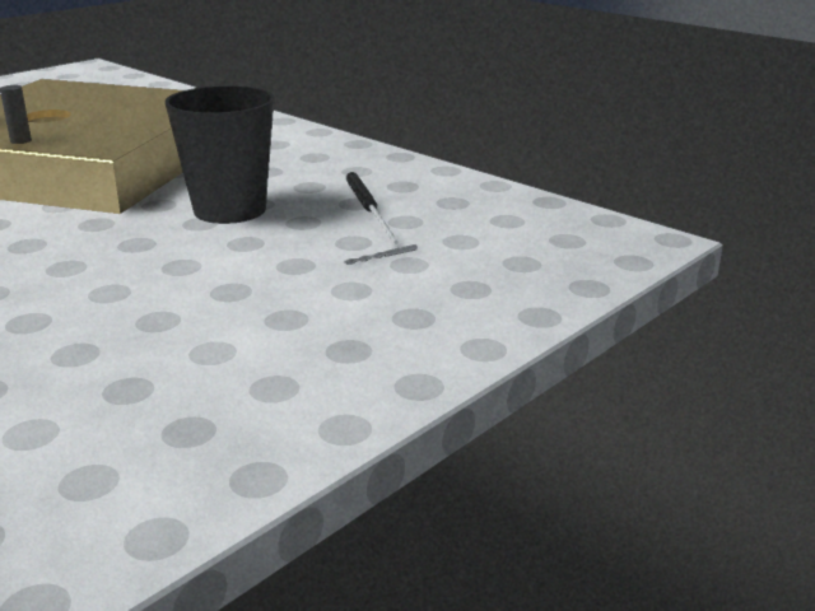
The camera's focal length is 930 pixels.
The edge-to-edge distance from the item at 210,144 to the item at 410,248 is 11.4cm.
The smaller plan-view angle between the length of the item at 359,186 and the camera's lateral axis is 74°.
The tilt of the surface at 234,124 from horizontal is 82°.
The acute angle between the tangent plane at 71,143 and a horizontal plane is 0°.
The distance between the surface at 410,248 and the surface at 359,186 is 11.7cm.
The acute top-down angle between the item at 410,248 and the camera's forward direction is 61°.
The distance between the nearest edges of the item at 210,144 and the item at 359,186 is 7.3cm.
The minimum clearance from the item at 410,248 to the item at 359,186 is 0.5cm.
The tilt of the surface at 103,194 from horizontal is 90°.
